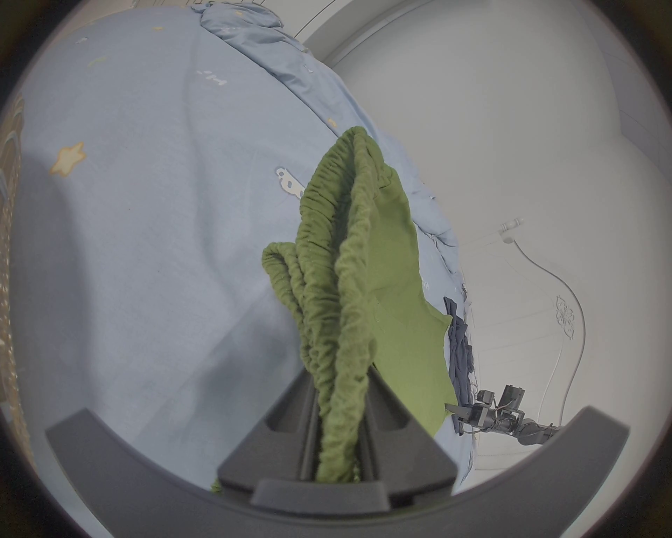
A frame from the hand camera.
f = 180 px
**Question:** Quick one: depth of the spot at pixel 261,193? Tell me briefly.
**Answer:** The estimated depth of the spot at pixel 261,193 from the camera is 16.6 centimeters.

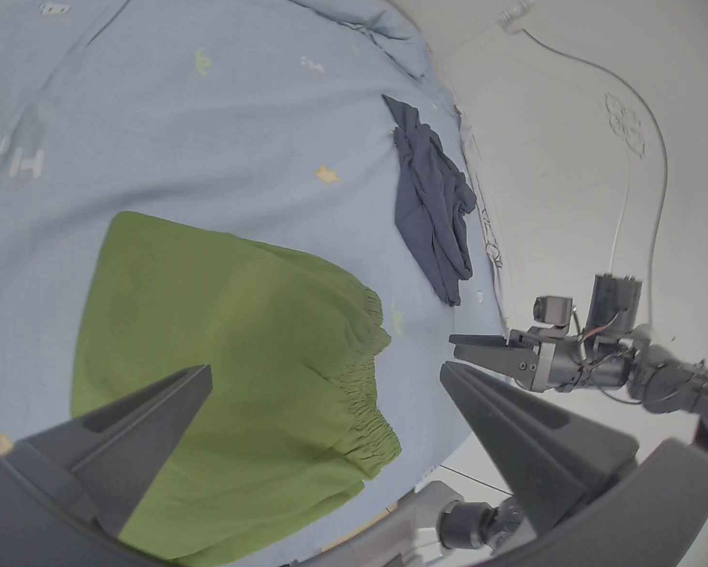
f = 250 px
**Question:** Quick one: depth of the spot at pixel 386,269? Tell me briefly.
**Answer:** The estimated depth of the spot at pixel 386,269 from the camera is 36.7 centimeters.

